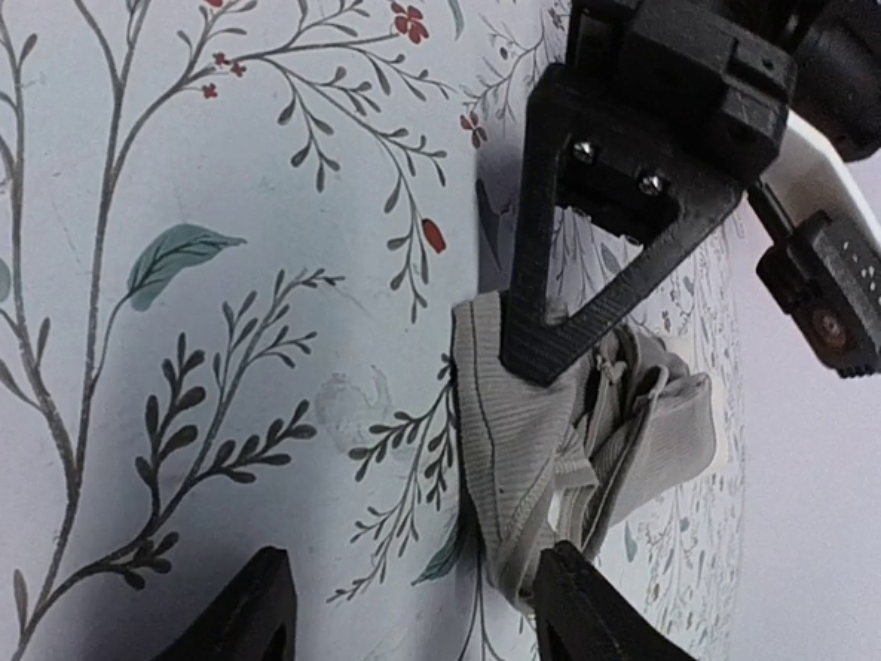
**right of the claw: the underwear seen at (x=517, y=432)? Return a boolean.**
true

